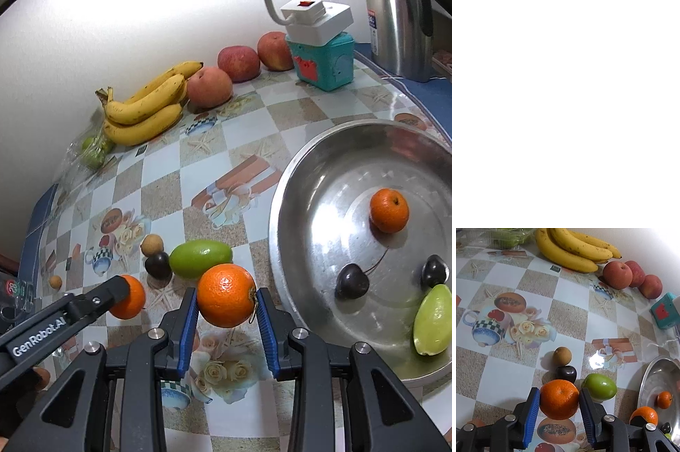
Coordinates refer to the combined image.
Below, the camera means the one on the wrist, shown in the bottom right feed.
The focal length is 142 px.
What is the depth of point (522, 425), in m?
0.071
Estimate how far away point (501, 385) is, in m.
0.168
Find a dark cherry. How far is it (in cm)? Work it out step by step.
Pixel: (565, 373)
Edges: (555, 370), (576, 376)
Apparent span = sqrt((576 - 555)^2 + (376 - 370)^2) = 22 px
Physical span ≈ 2.8 cm
Depth = focal length * physical span / apparent span = 142 * 2.8 / 22 = 18.1 cm
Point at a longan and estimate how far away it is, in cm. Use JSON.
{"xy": [562, 355], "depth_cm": 18.2}
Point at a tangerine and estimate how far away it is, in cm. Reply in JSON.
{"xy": [559, 399], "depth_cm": 11.4}
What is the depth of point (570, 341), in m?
0.218
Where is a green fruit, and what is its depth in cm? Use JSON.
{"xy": [600, 387], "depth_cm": 17.3}
